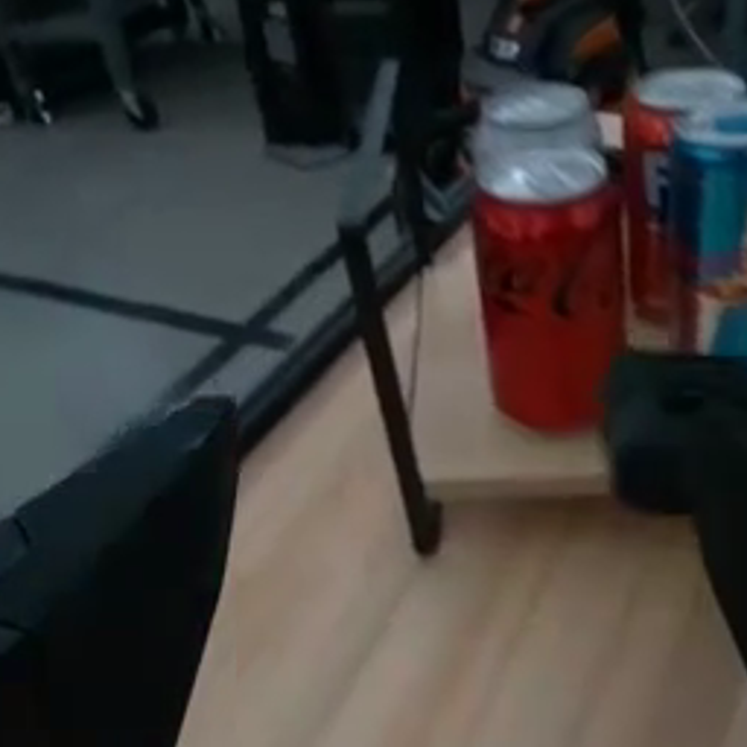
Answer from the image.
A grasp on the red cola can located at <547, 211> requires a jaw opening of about six centimetres.
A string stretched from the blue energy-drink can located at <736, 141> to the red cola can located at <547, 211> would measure eight centimetres.
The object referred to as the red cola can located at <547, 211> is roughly thirteen centimetres long.
